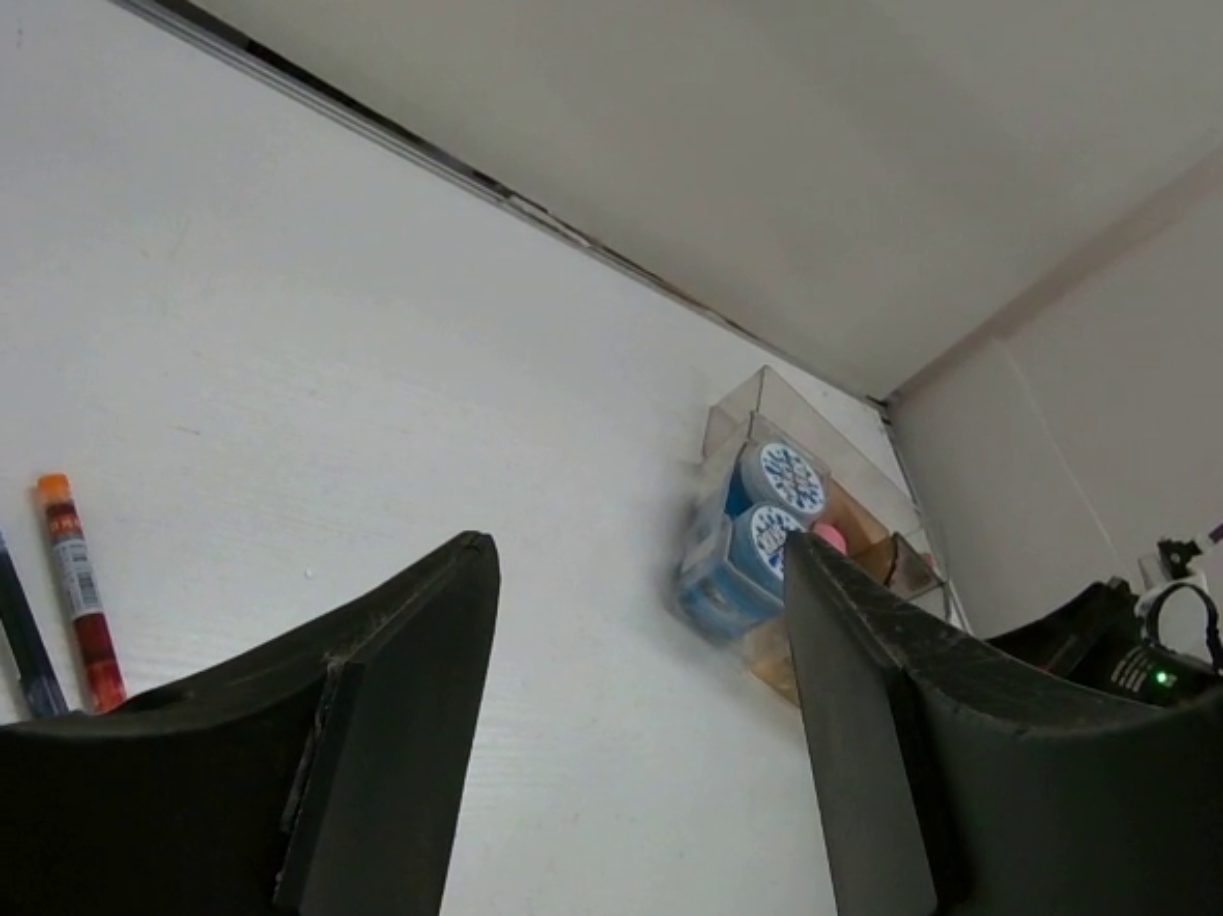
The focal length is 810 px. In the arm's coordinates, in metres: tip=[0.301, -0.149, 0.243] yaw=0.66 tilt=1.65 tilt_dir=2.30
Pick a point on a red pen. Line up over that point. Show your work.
Red pen: pixel (75, 581)
Going straight down, the gripper lands at: (203, 867)
Error right in the picture ≈ -0.078 m
Error up in the picture ≈ 0.078 m
Picture right, in the arm's axes = (cos(yaw), sin(yaw)) = (cos(0.66), sin(0.66)) = (0.790, 0.613)
Picture up, in the arm's axes = (-sin(yaw), cos(yaw)) = (-0.613, 0.790)
Move = error right · picture right + error up · picture up = -0.078 · (0.790, 0.613) + 0.078 · (-0.613, 0.790) = (-0.109, 0.014) m
Goal = tip + move = (0.301, -0.149) + (-0.109, 0.014) = (0.192, -0.135) m
Length of the move = √((-0.109)² + 0.014²) = 0.110 m
Lined up before moving (within 0.02 m)? 0.110 ≥ 0.02, so no
